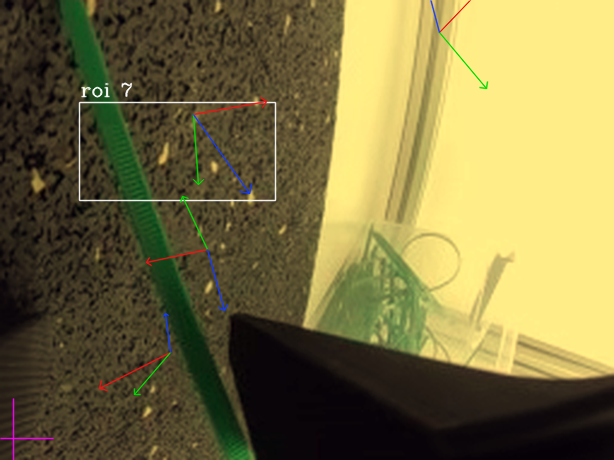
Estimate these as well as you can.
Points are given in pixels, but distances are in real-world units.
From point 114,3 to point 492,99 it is 61 centimetres.
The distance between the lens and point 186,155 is 15 centimetres.
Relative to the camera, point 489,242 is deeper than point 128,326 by 59 centimetres.
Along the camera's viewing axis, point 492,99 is 63 centimetres out.
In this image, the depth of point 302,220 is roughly 28 centimetres.
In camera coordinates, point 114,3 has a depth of 10 centimetres.
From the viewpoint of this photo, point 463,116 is 66 centimetres away.
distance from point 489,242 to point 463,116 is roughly 18 centimetres
